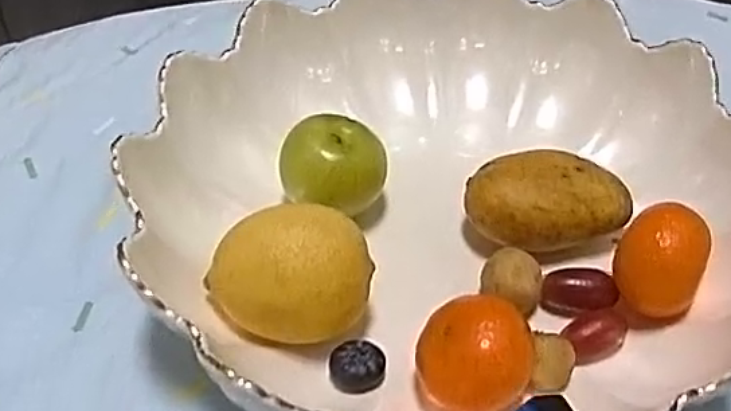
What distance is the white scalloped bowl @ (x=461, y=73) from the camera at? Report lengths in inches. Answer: 16.4 inches
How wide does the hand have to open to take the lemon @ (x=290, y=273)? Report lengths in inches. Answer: 2.5 inches
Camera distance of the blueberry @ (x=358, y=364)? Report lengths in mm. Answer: 306 millimetres
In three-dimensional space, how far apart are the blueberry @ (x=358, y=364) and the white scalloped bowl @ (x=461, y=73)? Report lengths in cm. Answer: 18.1 centimetres
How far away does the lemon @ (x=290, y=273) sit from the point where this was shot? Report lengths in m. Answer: 0.306 metres
